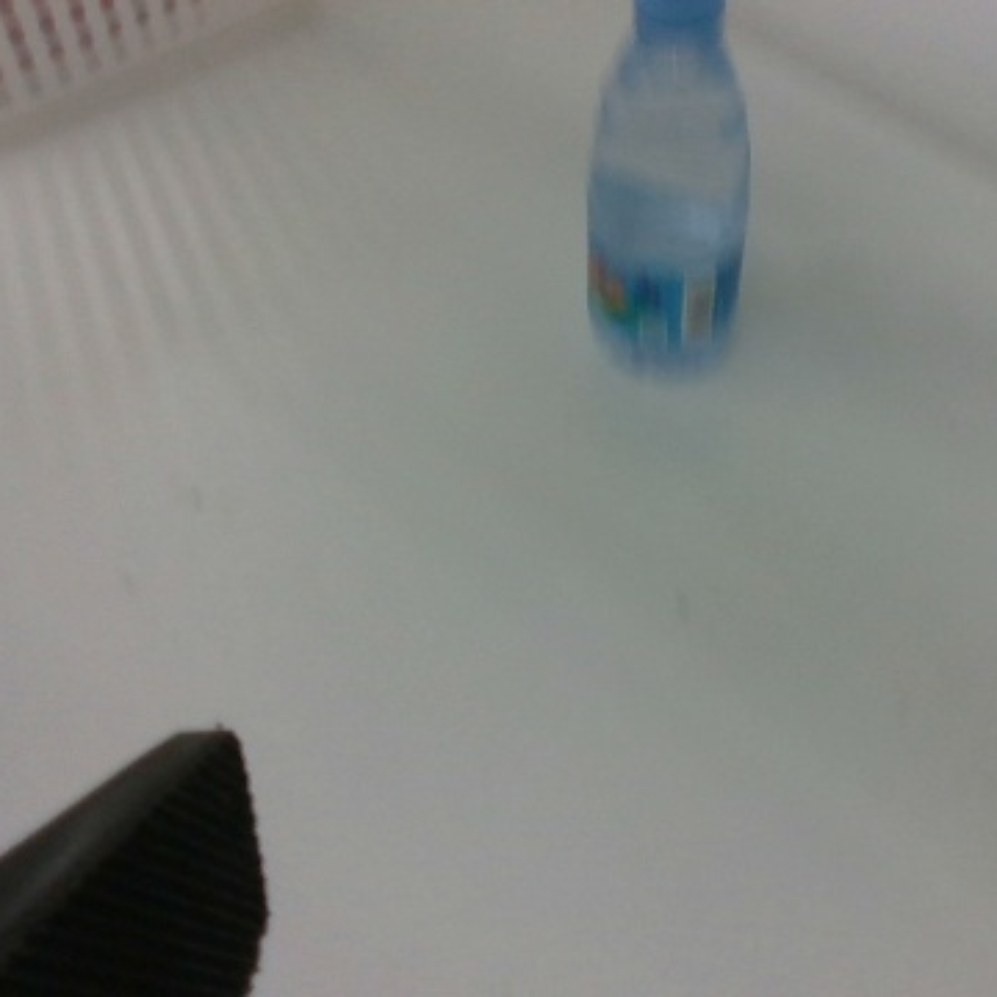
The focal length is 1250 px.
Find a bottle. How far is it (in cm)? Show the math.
Position in the image: (671, 126)
Opposite edges: (591, 185), (746, 185)
Apparent size = 746 − 591 = 155 px
Real size ≈ 6.0 cm
Distance = focal length × real size / apparent size = 1250 × 6.0 / 155 = 48.4 cm
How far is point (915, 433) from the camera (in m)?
0.554
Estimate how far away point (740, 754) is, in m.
0.446
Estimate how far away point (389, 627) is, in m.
0.472
